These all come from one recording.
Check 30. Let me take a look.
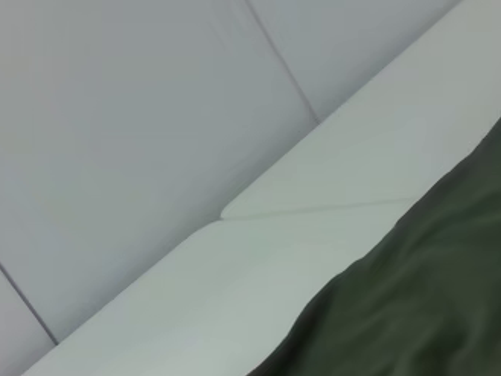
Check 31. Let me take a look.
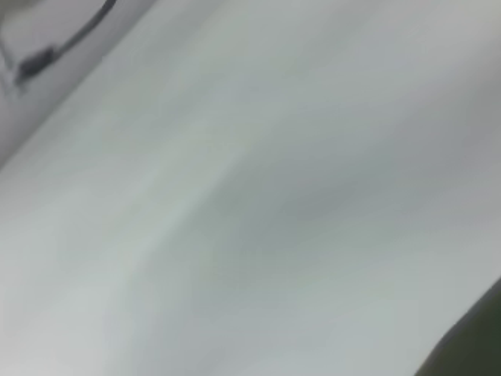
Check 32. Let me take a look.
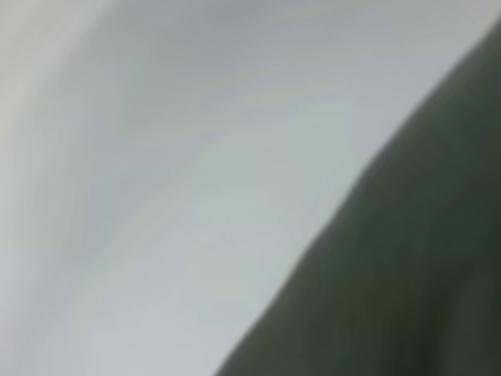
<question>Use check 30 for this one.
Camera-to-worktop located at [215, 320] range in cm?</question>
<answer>69 cm</answer>
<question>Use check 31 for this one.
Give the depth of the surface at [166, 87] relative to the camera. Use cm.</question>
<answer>69 cm</answer>
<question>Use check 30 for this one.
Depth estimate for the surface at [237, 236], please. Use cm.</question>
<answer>84 cm</answer>
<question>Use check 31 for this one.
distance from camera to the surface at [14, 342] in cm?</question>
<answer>57 cm</answer>
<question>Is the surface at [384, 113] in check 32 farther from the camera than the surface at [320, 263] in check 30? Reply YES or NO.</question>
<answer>NO</answer>
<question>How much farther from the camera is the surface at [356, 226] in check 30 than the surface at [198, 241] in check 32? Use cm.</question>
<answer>37 cm</answer>
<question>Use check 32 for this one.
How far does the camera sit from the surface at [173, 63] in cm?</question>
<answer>40 cm</answer>
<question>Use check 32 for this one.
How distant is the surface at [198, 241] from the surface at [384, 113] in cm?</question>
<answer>8 cm</answer>
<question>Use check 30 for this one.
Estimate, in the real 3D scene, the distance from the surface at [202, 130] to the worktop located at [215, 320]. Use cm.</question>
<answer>34 cm</answer>
